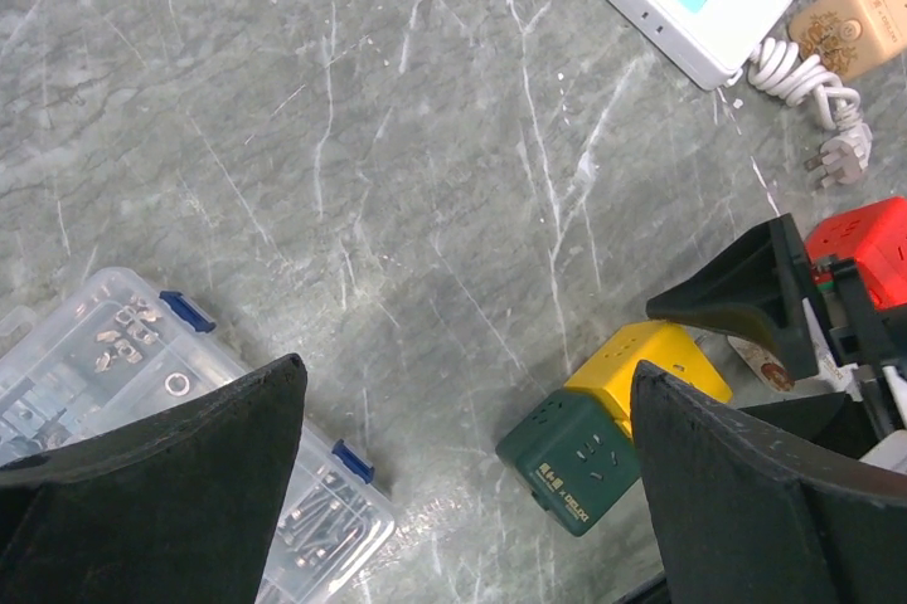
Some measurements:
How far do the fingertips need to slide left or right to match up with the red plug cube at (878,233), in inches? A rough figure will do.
right 9
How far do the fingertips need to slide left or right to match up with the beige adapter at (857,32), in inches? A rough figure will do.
right 9
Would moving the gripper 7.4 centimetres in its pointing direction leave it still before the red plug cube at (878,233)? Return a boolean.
true
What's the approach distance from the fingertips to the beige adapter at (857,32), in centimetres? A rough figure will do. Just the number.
26
